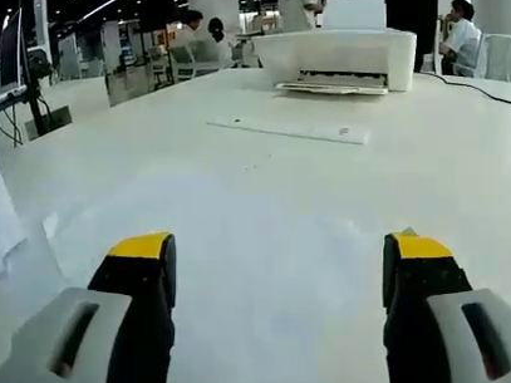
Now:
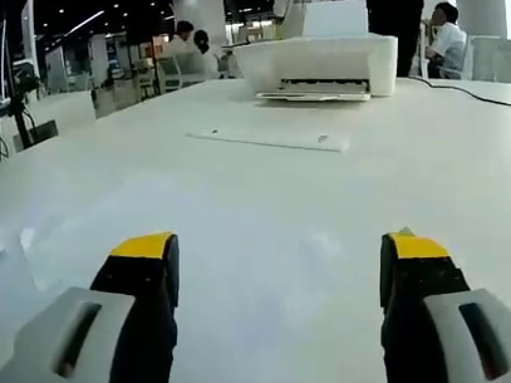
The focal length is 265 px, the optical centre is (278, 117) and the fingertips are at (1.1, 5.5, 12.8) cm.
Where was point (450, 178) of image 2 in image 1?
[462, 175]
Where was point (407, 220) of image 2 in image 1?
[413, 219]
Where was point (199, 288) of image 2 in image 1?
[208, 279]
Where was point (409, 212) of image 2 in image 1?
[419, 210]
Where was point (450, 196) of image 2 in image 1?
[461, 193]
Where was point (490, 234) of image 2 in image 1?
[495, 233]
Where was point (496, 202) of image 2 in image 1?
[504, 201]
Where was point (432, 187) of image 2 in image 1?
[445, 183]
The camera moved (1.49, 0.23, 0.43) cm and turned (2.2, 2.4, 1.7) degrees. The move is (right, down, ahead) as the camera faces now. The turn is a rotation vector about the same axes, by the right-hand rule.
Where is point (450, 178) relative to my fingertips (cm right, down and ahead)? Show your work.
Match in image 1: (462, 175)
Lens distortion: too large to triangulate
Depth by eye ~ 24.3 cm
Right of the camera ~ 19.0 cm
Down from the camera ~ 6.8 cm
From the fingertips = (right, down, depth) - fingertips = (19.0, 6.8, 24.3) - (1.1, 5.5, 12.8) = (17.9, 1.3, 11.5) cm
Between the fingers? no
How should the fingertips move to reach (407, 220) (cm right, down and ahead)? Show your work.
Match in image 1: (413, 219)
Lens distortion: too large to triangulate
Depth by eye ~ 19.7 cm
Right of the camera ~ 11.1 cm
Down from the camera ~ 8.9 cm
From the fingertips = (right, down, depth) - fingertips = (11.1, 8.9, 19.7) - (1.1, 5.5, 12.8) = (10.0, 3.4, 6.9) cm
Between the fingers? no
